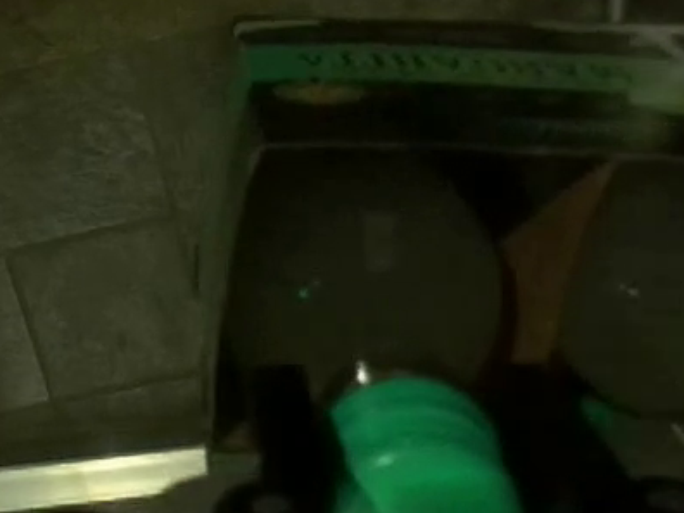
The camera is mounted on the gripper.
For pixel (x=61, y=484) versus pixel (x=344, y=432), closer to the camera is pixel (x=344, y=432).
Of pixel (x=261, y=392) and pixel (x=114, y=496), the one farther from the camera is pixel (x=114, y=496).
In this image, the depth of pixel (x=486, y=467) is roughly 15.0 cm.
